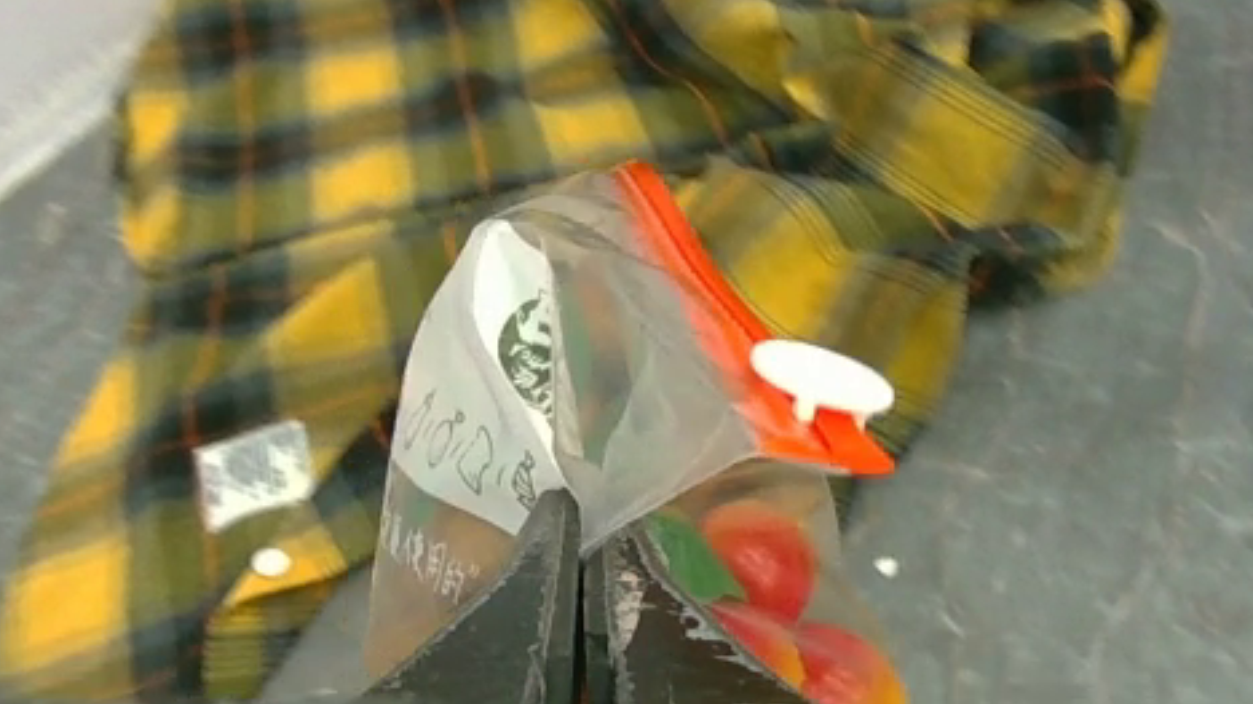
The white label at (253, 472) width?
(1) 7.1 cm
(2) 3.4 cm
(3) 2.4 cm
(4) 4.9 cm
Answer: 4
